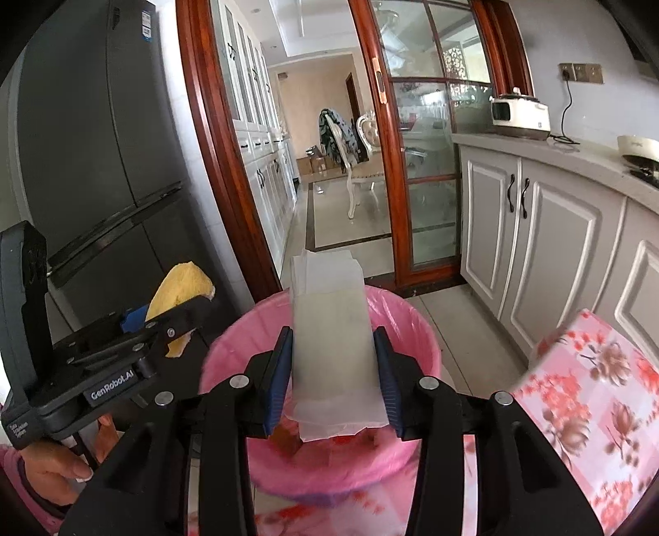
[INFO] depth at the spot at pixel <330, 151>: 226.2 centimeters
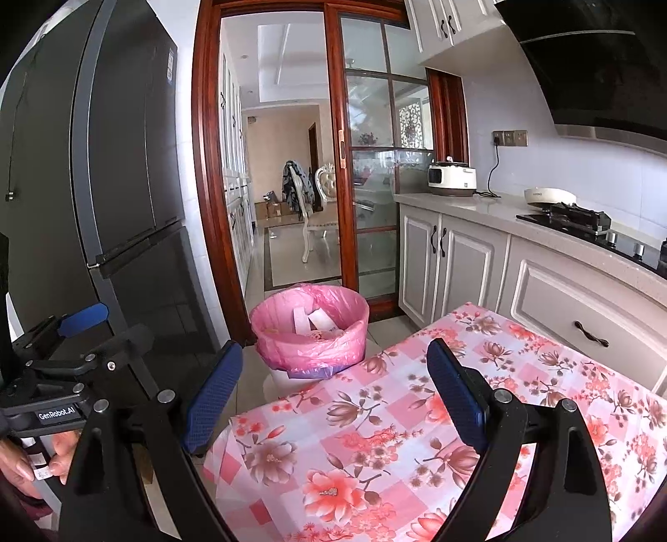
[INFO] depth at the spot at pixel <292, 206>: 271.3 centimeters
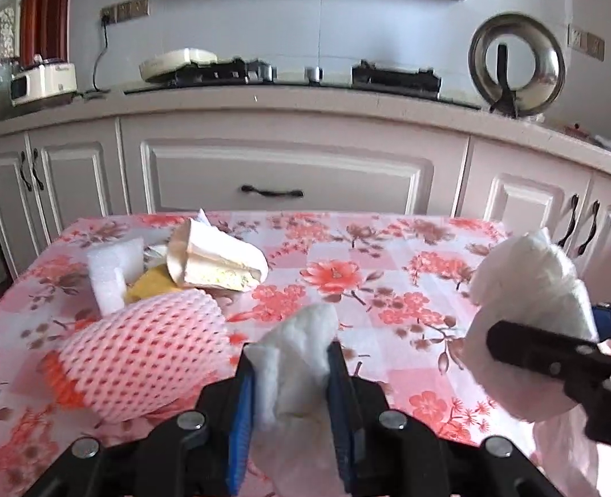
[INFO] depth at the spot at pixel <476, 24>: 88.1 centimeters
